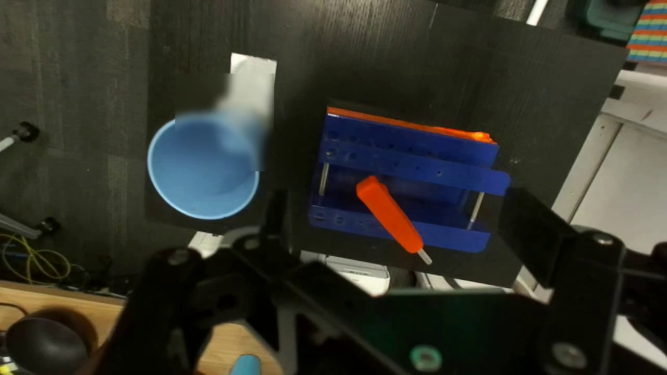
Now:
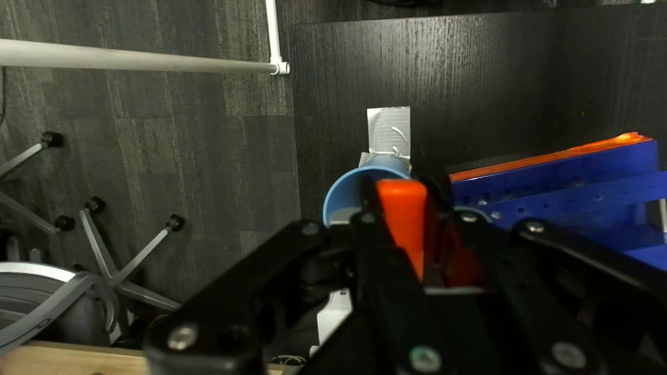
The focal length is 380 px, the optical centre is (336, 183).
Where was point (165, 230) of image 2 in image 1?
[11, 138]
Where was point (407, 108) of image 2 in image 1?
[274, 62]
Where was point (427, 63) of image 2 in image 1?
[300, 20]
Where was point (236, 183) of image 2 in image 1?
[110, 100]
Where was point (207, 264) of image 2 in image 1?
[63, 184]
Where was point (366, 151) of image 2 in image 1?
[224, 96]
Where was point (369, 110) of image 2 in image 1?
[233, 55]
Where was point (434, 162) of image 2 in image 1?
[292, 123]
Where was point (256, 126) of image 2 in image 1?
[142, 41]
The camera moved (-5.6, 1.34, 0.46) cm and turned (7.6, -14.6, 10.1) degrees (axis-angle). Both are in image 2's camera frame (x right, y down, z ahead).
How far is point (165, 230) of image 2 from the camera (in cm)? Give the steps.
Same point in image 1: (11, 138)
Lens distortion: small
With the camera's turn undone = (11, 138) rotated by (-7.6, 14.6, -10.1) degrees = (152, 233)
Disparity in x = 152 − 165 = -13 px
Pixels from centre = 152 − 336 = -184 px
Depth = (focal length × move right − pixels from centre × move ahead) ÷ disparity = (380 × (-5.6) − (-184) × 0.46) ÷ (-13) = (-2128 − (-84.64)) ÷ (-13) = -2043.36 ÷ (-13) = 157.2 cm
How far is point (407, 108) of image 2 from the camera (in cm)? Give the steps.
Same point in image 1: (274, 62)
Lens distortion: small
With the camera's turn undone = (274, 62) rotated by (-7.6, 14.6, -10.1) degrees = (356, 121)
Disparity in x = 356 − 407 = -51 px
Pixels from centre = 356 − 336 = 20 px
Depth = (focal length × move right − pixels from centre × move ahead) ÷ disparity = (380 × (-5.6) − 20 × 0.46) ÷ (-51) = (-2128 − 9.2) ÷ (-51) = -2137.2 ÷ (-51) = 41.9 cm
